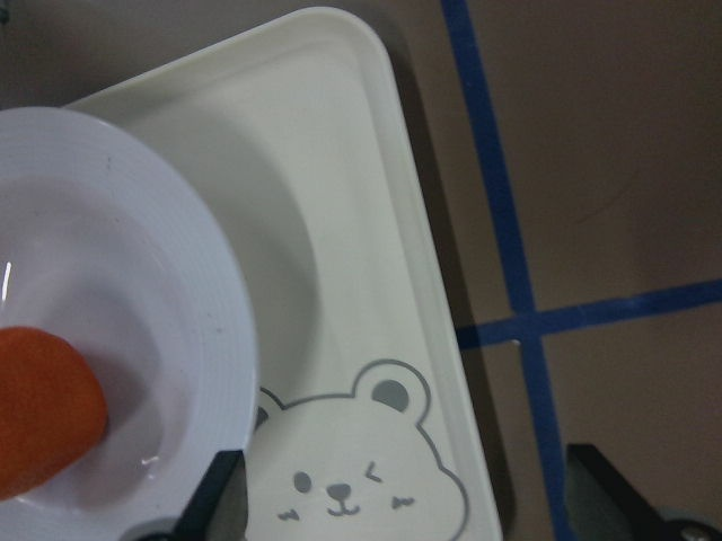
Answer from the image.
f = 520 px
fingertip advance needed to reach the plate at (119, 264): 9 centimeters
side shift to align with the plate: left by 13 centimeters
